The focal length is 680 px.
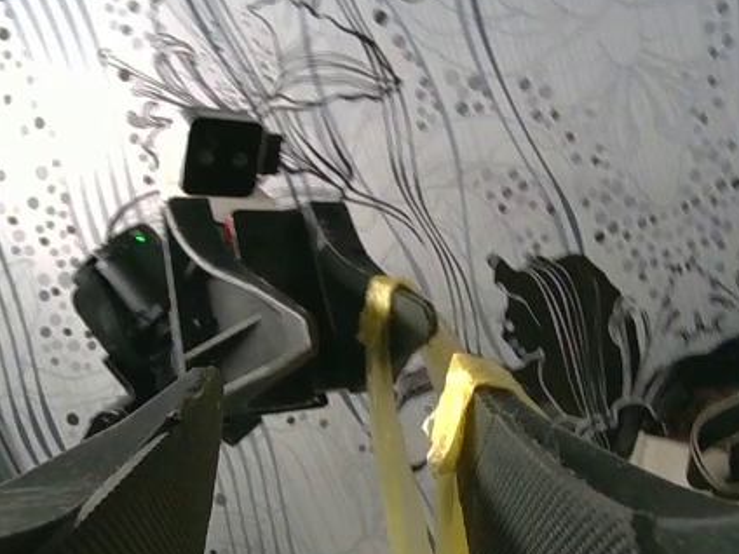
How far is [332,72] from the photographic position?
76.9cm

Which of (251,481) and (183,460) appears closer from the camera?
(183,460)

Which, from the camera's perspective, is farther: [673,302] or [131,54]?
[673,302]

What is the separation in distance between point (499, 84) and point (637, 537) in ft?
2.577

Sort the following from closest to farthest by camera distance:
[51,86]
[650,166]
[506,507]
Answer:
[506,507], [51,86], [650,166]

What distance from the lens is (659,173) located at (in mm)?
836

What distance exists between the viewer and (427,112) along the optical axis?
2.590 ft

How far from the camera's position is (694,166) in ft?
2.755

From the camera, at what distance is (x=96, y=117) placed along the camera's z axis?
744 mm

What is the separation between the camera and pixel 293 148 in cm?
77.8

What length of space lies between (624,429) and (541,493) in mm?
882

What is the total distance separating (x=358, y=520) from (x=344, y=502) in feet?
0.101

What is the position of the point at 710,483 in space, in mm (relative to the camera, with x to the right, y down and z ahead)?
(379, 230, 764)

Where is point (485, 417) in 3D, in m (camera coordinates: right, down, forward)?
(0.019, 0.023, 0.112)

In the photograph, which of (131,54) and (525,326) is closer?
(131,54)

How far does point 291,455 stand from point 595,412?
1.287ft

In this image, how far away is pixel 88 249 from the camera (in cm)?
76.7

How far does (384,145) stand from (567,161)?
0.721ft

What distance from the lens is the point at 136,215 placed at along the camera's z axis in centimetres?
76.6

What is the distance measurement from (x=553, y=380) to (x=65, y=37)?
70.3 centimetres

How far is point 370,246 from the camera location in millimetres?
808

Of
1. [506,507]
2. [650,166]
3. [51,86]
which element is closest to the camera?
[506,507]

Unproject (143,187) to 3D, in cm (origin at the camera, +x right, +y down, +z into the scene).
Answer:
(-25.8, -10.2, 76.2)
